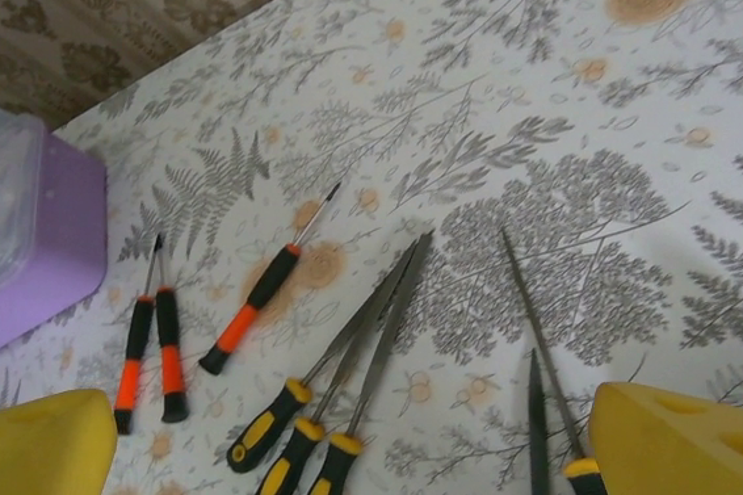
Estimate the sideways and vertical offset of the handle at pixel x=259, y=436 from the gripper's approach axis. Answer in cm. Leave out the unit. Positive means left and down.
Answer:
[4.8, 15.6]
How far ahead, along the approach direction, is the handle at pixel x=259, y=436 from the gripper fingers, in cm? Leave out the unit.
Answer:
13.4
